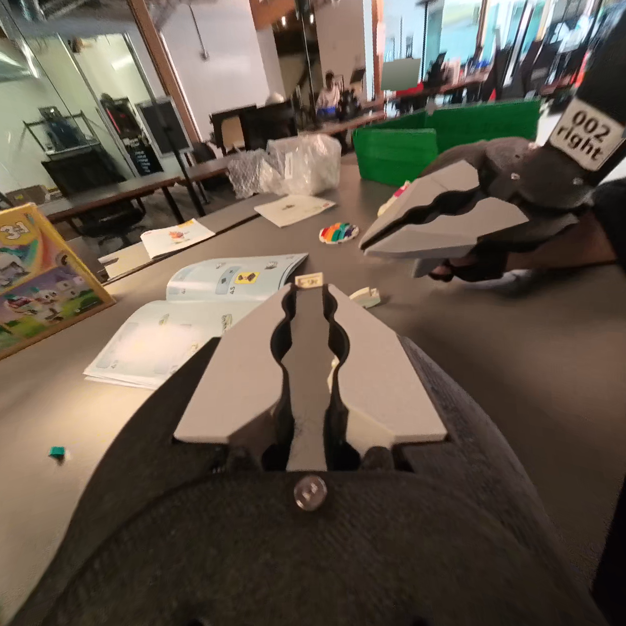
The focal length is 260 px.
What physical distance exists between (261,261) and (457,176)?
10.02 inches

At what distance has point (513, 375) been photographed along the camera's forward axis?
18.4 centimetres

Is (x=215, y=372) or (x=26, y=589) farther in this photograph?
(x=26, y=589)

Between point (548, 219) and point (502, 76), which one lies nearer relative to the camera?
point (548, 219)

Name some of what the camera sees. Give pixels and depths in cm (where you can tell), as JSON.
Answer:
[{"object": "grey table", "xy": [474, 355], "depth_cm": 20.2}, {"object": "lego set box", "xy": [44, 284], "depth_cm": 32.2}, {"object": "rainbow build", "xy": [338, 232], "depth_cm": 40.3}, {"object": "open instruction booklet", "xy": [203, 311], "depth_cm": 28.5}, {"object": "small white tile", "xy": [309, 281], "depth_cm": 15.0}, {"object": "green bin", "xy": [440, 142]}]

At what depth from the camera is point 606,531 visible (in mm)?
118

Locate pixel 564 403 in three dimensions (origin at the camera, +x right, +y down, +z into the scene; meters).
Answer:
(0.156, 0.056, 0.163)

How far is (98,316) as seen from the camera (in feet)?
1.20

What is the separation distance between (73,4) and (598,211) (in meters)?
6.24

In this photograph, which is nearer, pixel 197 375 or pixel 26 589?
pixel 197 375

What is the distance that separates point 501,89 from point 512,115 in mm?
1463

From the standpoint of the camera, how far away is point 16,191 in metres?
4.05

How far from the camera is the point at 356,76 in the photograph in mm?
4490

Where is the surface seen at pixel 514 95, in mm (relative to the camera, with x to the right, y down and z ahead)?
(1652, -1783, 2155)

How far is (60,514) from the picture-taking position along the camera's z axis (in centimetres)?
16.8

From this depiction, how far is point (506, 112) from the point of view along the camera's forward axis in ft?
1.57

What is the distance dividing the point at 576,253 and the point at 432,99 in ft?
15.23

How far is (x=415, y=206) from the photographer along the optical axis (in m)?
0.16
